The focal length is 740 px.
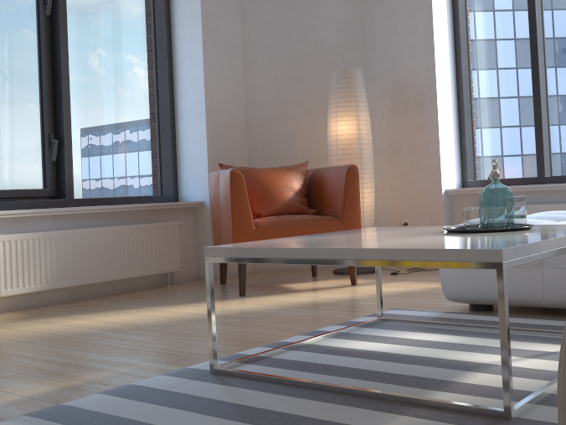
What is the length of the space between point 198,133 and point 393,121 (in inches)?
61.0

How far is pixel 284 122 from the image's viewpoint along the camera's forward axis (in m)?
5.99

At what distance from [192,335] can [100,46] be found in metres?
2.88

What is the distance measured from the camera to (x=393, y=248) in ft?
6.89

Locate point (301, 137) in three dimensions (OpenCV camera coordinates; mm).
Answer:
(146, -605, 5999)

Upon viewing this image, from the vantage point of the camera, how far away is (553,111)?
5.52 meters

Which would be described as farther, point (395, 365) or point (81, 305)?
point (81, 305)

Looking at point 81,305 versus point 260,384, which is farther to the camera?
point 81,305

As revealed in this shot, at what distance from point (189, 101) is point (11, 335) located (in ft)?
8.48

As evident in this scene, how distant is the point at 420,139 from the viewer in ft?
18.8

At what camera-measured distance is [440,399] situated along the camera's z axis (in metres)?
2.12

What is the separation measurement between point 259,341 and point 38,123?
2.70m

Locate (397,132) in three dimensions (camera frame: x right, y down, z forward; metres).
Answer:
(0.91, -0.64, 5.87)

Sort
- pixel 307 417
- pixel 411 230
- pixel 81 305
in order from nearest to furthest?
pixel 307 417
pixel 411 230
pixel 81 305

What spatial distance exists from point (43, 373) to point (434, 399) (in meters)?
1.49

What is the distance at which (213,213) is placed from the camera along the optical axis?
5.12m

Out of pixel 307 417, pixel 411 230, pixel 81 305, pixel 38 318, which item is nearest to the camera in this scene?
pixel 307 417

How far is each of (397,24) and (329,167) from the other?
1.46 m

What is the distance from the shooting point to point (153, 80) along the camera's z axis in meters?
5.83

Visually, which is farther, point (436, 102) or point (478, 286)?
point (436, 102)

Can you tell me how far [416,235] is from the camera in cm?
261

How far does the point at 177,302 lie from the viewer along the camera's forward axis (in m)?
4.54

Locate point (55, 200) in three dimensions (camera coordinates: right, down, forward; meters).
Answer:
(-1.52, -0.08, 5.01)
